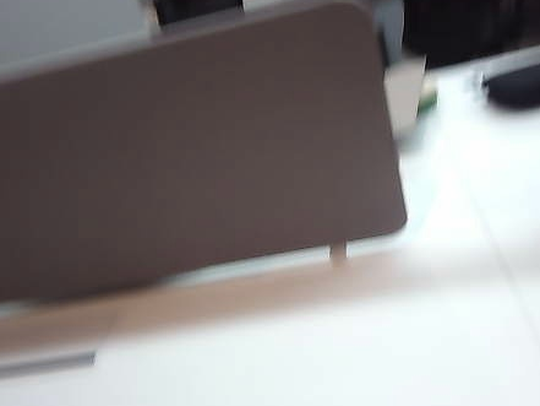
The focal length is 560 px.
Estimate how far from the lens point (441, 166) is. [centimeters] No need to be exact. Number only.

96

please estimate depth for point (17, 125)
[centimeters] No need to be exact. Number only.

69

What is the direct line distance between point (532, 179) and point (374, 396)? [centimeters] No need to be exact. Number only.

47

Please tell me the depth of point (481, 217) as seen from the camera. [centimeters] No need to be exact. Number only.

78

Between point (514, 92) and point (532, 179), which is nearer the lens?

point (532, 179)

Give me the direct distance from point (514, 92) to point (481, 217). [centimeters] No need to be exact. Number only.

39

How far back from the lens is point (28, 238)? [centimeters] No need to be exact. Number only.

77

